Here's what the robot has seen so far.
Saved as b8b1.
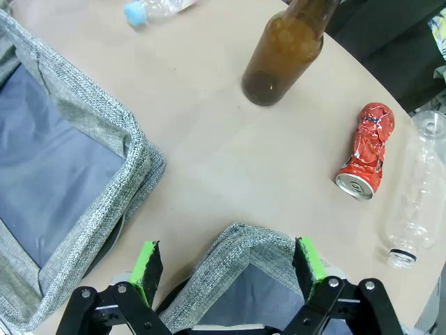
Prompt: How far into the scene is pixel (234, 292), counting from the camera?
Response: Approximately 9.6 inches.

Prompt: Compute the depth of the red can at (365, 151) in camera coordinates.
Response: Close to 10.6 inches.

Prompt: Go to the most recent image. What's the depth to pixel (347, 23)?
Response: Looks like 21.0 inches.

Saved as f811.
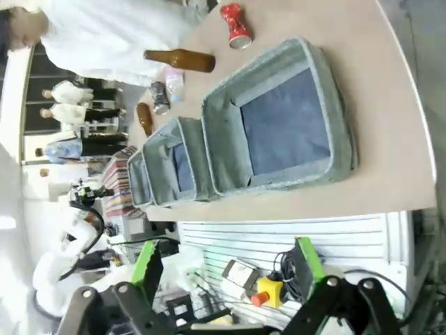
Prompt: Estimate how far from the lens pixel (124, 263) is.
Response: 87.8 inches from the camera.

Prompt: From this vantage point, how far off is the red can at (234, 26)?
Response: Looks like 19.9 inches.

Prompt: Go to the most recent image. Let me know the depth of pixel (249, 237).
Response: That's 31.2 inches.

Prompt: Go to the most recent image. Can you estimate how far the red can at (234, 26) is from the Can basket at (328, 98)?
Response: Around 12.5 inches, point to point.

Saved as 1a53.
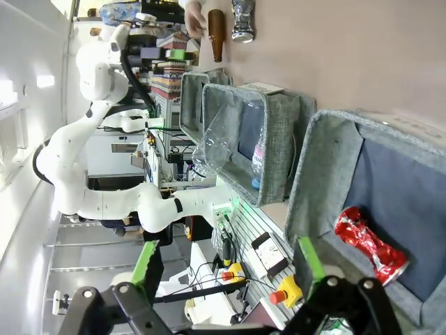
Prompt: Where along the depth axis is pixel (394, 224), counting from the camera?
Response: Approximately 11.2 inches.

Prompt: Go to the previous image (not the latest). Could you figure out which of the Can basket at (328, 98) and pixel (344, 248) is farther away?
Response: Pixel (344, 248) is deeper.

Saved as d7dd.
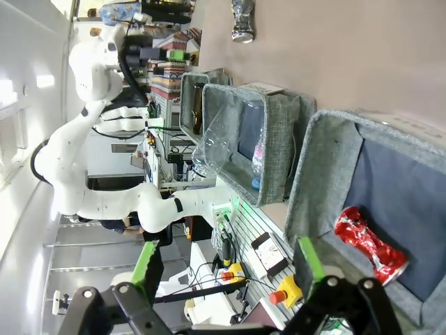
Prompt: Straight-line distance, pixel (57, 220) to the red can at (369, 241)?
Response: Around 177.7 inches.

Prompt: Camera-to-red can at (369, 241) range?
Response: About 11.2 inches from the camera.

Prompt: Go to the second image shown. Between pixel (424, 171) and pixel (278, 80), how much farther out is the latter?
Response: 7.5 inches.

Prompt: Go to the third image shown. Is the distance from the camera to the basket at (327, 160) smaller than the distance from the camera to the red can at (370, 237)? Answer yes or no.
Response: no

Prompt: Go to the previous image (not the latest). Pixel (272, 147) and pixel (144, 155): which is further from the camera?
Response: Pixel (144, 155) sits farther back.

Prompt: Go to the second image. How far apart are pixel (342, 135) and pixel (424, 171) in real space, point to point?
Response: About 5.2 inches apart.

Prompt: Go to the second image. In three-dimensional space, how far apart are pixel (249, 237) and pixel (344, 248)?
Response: Close to 13.4 inches.

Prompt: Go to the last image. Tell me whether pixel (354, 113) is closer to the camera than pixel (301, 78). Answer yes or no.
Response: yes

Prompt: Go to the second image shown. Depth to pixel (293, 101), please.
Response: The camera is 17.3 inches from pixel (293, 101).

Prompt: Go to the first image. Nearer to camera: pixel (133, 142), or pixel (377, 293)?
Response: Should be pixel (377, 293).

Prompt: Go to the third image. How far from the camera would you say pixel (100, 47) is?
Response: 21.5 inches from the camera.

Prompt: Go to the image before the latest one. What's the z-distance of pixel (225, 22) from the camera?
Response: 28.9 inches.

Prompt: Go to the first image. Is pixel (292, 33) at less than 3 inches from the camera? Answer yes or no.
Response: no

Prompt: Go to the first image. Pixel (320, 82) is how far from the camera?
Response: Around 12.3 inches.

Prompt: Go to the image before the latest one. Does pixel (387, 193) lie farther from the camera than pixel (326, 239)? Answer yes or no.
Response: no

